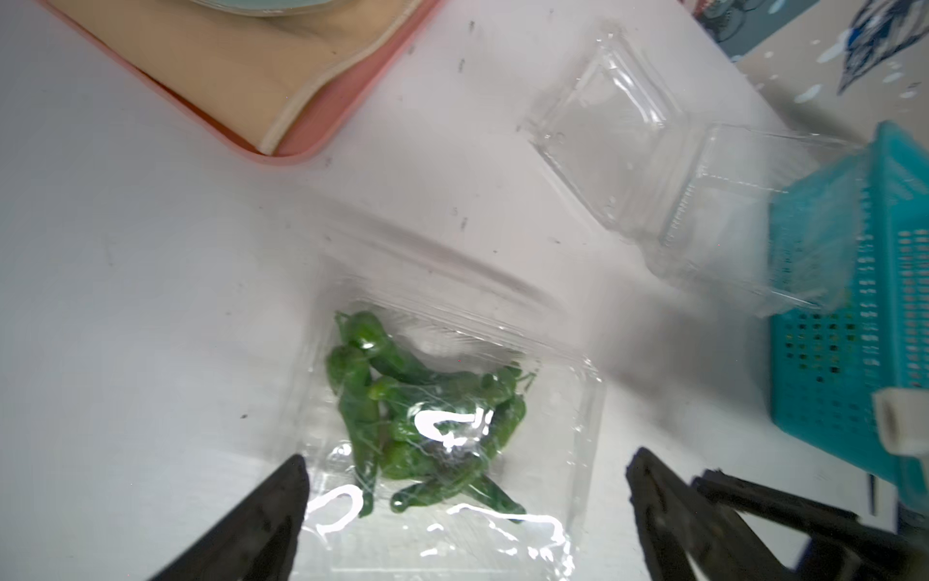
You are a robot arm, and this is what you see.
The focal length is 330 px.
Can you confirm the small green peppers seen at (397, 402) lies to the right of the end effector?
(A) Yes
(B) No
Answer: B
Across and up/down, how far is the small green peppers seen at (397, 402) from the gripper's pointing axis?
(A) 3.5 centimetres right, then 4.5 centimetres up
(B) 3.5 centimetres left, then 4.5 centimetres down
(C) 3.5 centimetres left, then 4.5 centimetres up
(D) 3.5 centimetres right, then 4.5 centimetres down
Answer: B
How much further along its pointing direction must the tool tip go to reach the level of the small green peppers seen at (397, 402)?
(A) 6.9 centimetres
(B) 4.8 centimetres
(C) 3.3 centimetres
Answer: A
